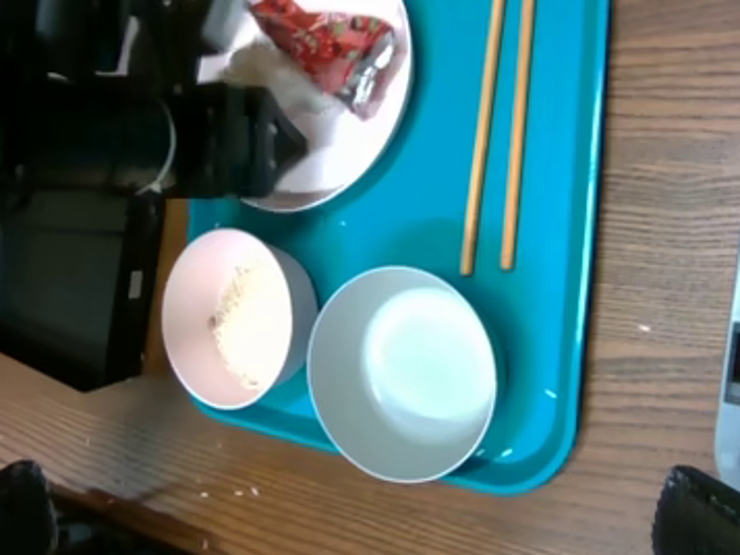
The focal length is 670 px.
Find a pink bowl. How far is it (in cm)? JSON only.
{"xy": [224, 249], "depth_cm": 48.2}
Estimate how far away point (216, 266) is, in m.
0.493
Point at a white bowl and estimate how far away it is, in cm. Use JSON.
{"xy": [405, 380], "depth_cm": 41.9}
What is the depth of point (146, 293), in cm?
55.6
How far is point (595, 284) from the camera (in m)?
0.365
